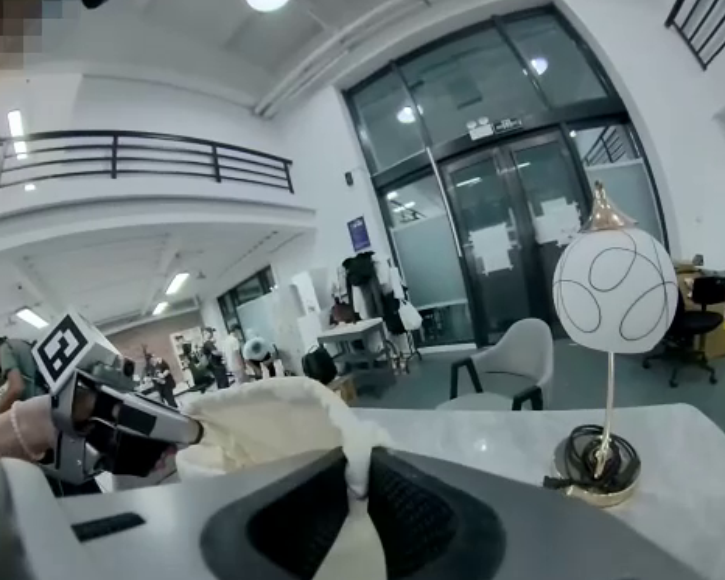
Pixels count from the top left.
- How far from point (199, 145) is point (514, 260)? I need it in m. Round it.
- 4.2 m.
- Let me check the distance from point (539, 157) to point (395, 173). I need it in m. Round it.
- 1.8 m.
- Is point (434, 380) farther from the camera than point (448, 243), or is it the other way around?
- Point (448, 243).
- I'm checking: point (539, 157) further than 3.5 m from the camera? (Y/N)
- N.
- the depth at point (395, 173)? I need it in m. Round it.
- 3.2 m.
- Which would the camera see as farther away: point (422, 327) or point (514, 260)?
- Point (422, 327).
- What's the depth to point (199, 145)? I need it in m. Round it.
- 2.6 m.
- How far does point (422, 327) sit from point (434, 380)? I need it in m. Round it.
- 1.1 m.
